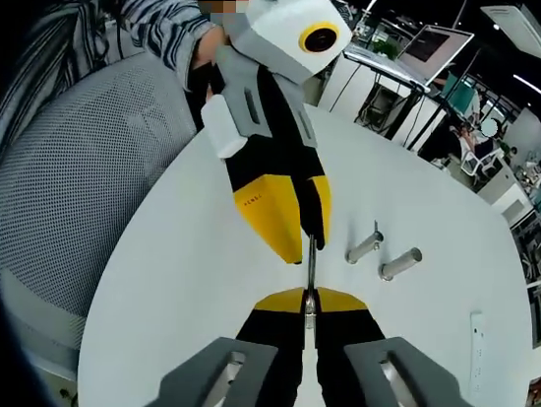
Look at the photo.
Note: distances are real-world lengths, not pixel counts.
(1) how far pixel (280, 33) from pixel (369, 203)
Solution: approx. 289 mm
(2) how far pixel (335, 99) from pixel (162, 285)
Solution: approx. 2135 mm
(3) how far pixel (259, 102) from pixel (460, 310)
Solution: approx. 431 mm
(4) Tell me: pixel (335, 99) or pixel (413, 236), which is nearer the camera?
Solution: pixel (413, 236)
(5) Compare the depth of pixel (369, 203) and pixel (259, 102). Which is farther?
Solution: pixel (369, 203)
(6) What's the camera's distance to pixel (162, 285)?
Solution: approx. 183 mm
